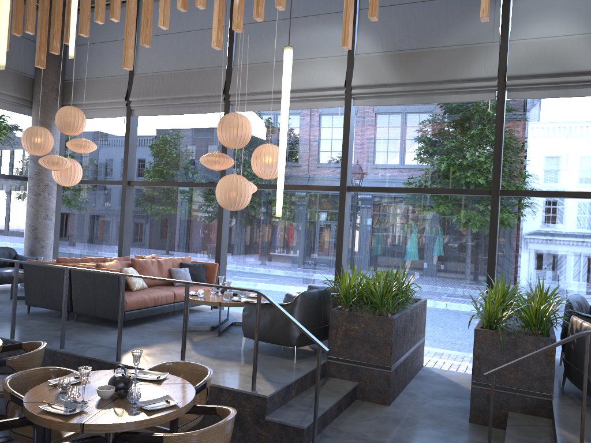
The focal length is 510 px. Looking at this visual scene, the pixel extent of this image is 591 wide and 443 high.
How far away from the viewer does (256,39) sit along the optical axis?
8127mm

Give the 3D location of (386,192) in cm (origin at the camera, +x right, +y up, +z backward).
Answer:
(128, 41, -720)

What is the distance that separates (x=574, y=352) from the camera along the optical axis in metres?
4.49

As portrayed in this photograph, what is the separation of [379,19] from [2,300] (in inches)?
277

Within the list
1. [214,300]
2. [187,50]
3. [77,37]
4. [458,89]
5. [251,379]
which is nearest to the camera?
[251,379]

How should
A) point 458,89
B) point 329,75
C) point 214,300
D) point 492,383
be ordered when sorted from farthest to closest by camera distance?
1. point 329,75
2. point 458,89
3. point 214,300
4. point 492,383

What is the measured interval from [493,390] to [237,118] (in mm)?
4523

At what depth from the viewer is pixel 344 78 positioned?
743cm

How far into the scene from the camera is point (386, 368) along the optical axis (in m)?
5.23

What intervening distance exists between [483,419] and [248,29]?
6500 millimetres

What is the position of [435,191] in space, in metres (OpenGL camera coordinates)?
(1.89, 0.41, -6.91)

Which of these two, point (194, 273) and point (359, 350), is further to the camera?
point (194, 273)

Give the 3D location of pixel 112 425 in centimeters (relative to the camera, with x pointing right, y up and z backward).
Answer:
(-106, -119, -297)

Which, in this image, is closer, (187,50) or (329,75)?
(329,75)

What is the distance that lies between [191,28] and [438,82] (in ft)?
14.2

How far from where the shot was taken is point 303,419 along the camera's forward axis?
4240 mm

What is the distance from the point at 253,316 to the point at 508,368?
8.44ft

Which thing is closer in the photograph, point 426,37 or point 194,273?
point 426,37

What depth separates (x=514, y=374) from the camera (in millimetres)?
4731

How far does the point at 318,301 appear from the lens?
5.54 meters

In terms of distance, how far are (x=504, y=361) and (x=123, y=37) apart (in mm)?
8248

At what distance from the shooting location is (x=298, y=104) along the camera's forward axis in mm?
7797

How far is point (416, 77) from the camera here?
697 centimetres
